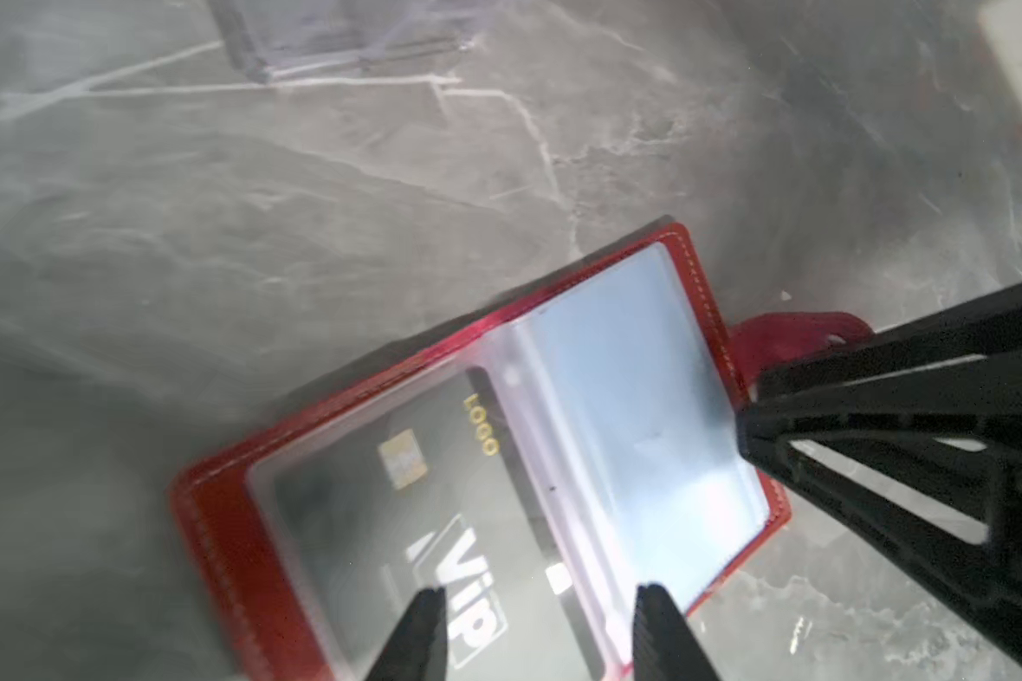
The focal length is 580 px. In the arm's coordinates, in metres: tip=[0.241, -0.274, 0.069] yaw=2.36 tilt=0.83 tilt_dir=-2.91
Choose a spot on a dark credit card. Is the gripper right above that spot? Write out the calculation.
Dark credit card: at (377, 509)
Where the gripper would land: (420, 548)
Offset right in the image: about -0.011 m
Offset up in the image: about 0.010 m
Image right, in the arm's axes = (cos(yaw), sin(yaw)) = (cos(2.36), sin(2.36)) = (-0.710, 0.704)
Image up, in the arm's axes = (-sin(yaw), cos(yaw)) = (-0.704, -0.710)
Move = offset right * image right + offset up * image up = -0.011 * (-0.710, 0.704) + 0.010 * (-0.704, -0.710) = (0.001, -0.015) m
Target = tip + move = (0.241, -0.274) + (0.001, -0.015) = (0.242, -0.289) m
Distance to move = sqrt(0.001^2 + (-0.015)^2) = 0.015 m
Lined up (within 0.02 m)? 0.015 < 0.02, so yes
